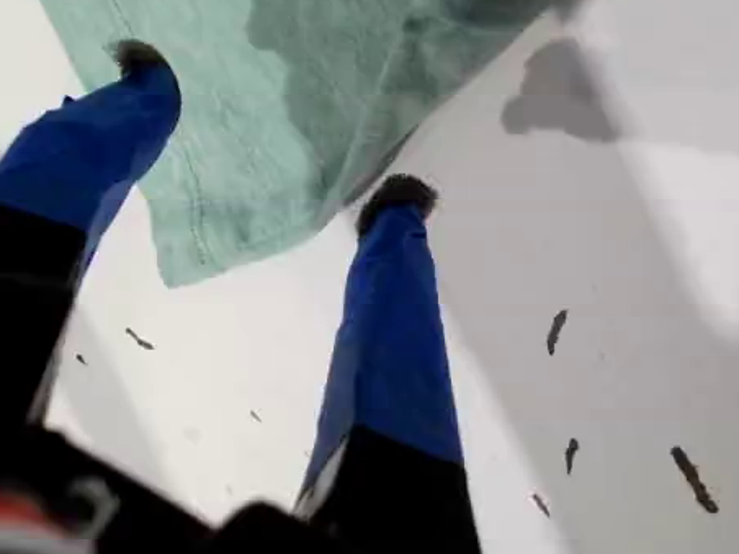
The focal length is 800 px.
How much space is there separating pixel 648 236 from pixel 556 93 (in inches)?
1.20

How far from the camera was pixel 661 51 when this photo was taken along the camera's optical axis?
13.0cm

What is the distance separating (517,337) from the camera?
170mm

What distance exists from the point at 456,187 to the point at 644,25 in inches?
1.85

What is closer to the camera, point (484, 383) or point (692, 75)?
point (692, 75)

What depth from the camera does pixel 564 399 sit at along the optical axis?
0.171 meters

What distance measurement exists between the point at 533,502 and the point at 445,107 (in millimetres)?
95

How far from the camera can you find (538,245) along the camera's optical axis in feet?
0.516

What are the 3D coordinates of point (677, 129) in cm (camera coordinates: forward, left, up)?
(13.4, -5.1, 2.4)

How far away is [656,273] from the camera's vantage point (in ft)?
0.483

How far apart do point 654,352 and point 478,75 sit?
62 mm

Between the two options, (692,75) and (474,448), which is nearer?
(692,75)

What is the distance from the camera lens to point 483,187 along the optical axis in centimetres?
15.8

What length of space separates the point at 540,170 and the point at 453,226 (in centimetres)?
2.3

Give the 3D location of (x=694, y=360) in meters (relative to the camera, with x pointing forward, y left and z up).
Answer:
(0.151, -0.060, -0.015)

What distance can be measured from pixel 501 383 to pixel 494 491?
0.103 feet

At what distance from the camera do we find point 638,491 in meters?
0.171

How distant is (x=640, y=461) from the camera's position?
168 mm

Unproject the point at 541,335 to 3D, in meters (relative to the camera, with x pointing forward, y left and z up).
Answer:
(0.167, -0.036, -0.012)

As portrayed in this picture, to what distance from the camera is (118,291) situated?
0.241m

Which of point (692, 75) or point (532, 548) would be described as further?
point (532, 548)
